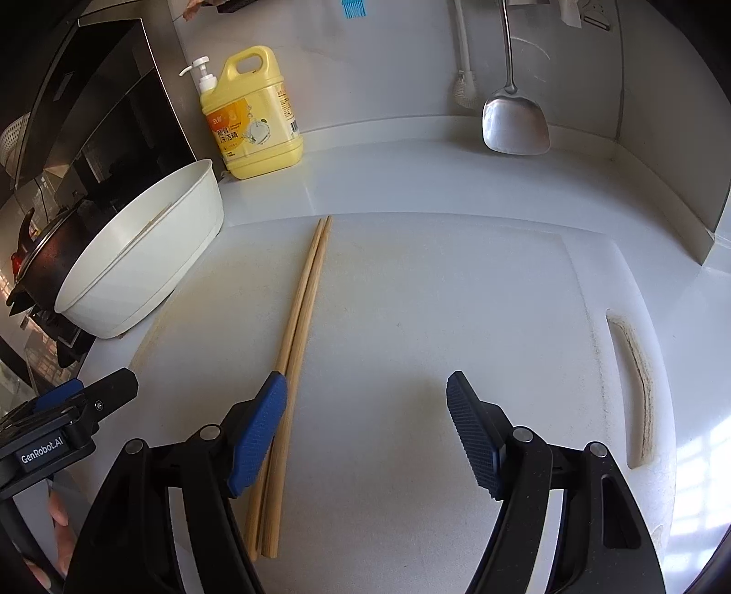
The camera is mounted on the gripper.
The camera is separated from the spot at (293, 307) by 17.8 cm.
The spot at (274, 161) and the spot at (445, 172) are 27.1 cm apart.
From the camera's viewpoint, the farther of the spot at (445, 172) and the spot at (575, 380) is the spot at (445, 172).
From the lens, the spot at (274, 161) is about 38.7 cm away.
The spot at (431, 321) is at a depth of 15.2 cm.
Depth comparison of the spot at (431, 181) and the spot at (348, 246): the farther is the spot at (431, 181).
